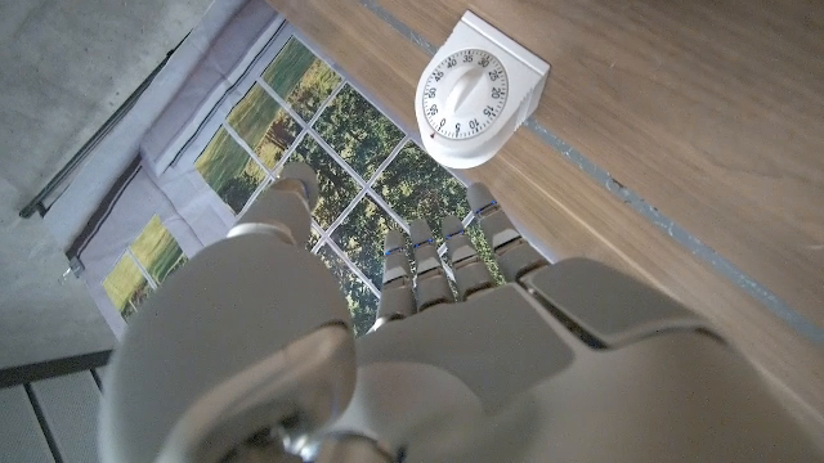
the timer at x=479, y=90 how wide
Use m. 0.086
